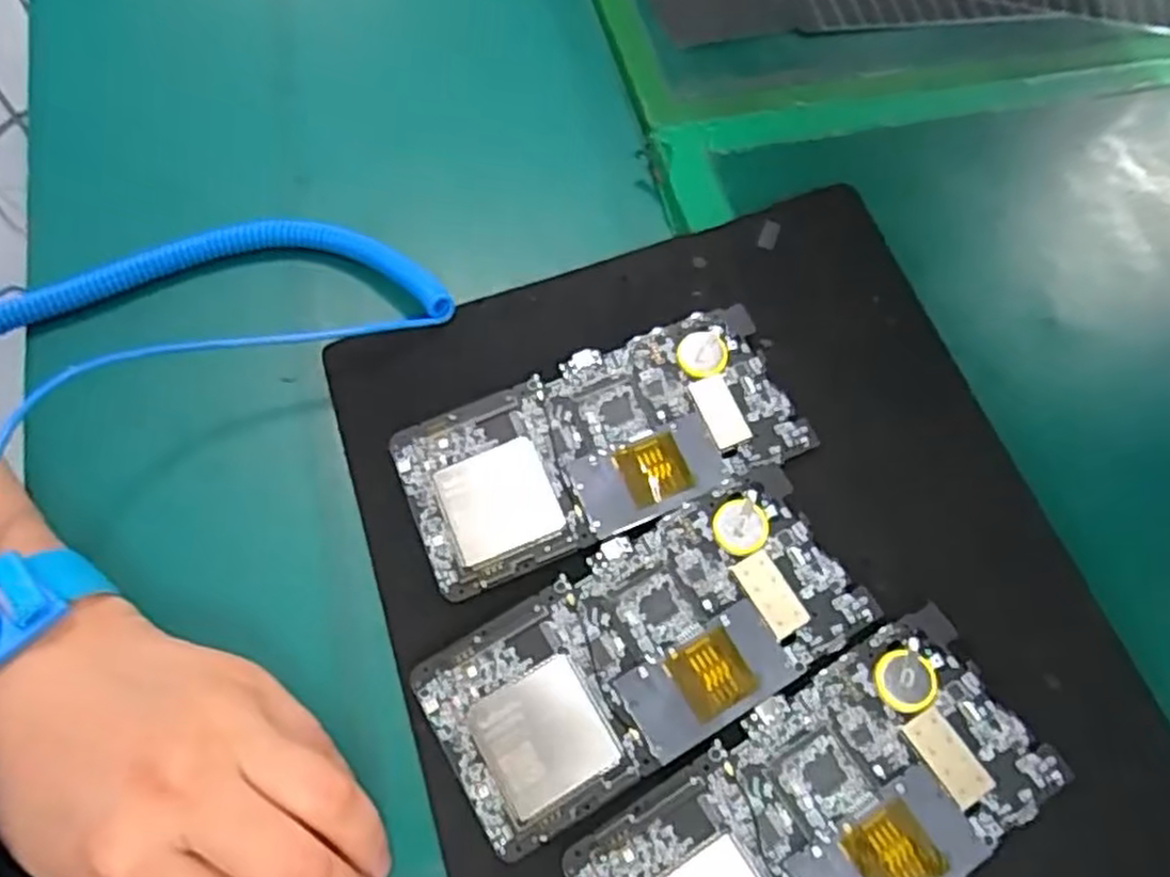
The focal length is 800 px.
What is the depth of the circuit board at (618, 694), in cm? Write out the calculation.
Opposite edges: (453, 772), (815, 541)
Actual span ~ 15.2 cm
Span in the image = sqrt((815 - 453)**2 + (772 - 541)**2) = 429 px
Distance = focal length * actual span / span in the image = 800 * 15.2 / 429 = 28.3 cm
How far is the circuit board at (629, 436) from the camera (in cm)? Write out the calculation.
Opposite edges: (417, 525), (767, 368)
Actual span ~ 15.1 cm
Span in the image = sqrt((767 - 417)**2 + (525 - 368)**2) = 384 px
Distance = focal length * actual span / span in the image = 800 * 15.1 / 384 = 31.5 cm
